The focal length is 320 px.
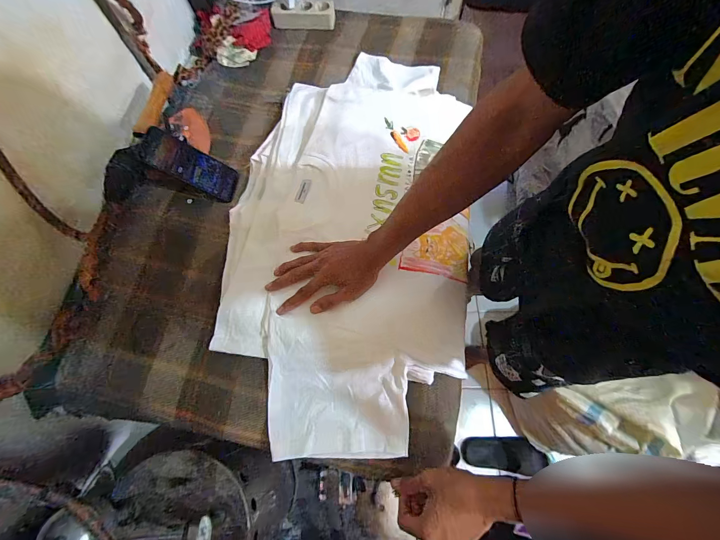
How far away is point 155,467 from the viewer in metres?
0.673

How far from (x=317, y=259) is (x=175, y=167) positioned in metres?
0.331

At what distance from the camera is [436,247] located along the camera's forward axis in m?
0.547

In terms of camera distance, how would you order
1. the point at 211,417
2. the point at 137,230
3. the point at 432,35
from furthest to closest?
the point at 432,35, the point at 137,230, the point at 211,417

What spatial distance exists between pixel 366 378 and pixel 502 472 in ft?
3.161

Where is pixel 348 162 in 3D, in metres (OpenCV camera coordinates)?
(-0.023, -0.215, 0.633)

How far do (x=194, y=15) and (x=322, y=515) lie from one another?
1480 mm

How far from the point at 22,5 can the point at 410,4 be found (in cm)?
87.5

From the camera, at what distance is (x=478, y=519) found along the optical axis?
1.174 ft

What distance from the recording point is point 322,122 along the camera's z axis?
2.175 ft

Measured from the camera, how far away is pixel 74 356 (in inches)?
20.15

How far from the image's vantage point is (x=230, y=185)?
65.0 centimetres

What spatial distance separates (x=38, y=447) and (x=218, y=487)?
13.37 inches

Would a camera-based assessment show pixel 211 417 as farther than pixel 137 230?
No

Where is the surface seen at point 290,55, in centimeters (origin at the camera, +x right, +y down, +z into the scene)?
(-18.2, -55.8, 82.0)

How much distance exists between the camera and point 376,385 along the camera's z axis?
1.561 feet

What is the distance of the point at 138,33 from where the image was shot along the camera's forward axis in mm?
636

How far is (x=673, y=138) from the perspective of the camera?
0.659 feet

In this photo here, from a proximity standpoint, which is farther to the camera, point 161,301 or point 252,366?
point 161,301

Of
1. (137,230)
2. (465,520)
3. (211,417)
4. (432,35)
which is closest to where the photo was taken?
(465,520)

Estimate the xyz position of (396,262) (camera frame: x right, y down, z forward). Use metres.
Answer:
(0.062, -0.012, 0.534)

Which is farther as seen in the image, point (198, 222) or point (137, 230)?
point (198, 222)

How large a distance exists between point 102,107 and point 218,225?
30.8 cm
